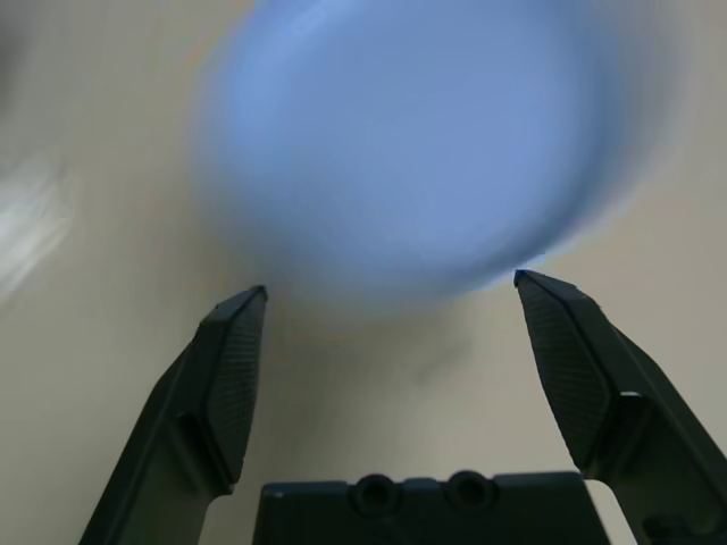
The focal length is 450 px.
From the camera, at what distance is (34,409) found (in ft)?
0.648

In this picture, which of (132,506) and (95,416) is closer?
(132,506)

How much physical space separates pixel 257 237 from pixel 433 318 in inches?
3.63

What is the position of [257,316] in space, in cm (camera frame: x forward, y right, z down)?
(12.0, -2.7, 1.2)

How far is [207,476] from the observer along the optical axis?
8.9cm

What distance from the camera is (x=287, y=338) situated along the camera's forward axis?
205mm

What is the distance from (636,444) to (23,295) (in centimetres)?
25.6

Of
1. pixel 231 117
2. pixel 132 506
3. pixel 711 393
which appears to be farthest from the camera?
pixel 231 117

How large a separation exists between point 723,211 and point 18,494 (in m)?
0.337

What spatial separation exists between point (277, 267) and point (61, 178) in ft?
0.461

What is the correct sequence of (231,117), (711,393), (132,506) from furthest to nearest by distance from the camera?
(231,117), (711,393), (132,506)

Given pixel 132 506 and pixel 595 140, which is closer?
pixel 132 506

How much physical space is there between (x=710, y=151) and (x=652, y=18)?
80mm

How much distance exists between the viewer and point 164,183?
0.236m

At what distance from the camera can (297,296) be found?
20.9 centimetres

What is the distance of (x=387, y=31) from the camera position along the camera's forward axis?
9.37 inches

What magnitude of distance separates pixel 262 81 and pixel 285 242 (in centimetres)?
9.3

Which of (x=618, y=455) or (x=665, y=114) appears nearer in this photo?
(x=618, y=455)

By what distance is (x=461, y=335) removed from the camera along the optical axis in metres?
0.202

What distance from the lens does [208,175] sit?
0.234 meters

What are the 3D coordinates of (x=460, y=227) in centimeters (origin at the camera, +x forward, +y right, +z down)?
(20.8, 4.8, -2.1)

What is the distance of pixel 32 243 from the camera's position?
0.230 metres

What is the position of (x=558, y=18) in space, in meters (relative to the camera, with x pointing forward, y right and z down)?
(0.224, 0.102, -0.129)
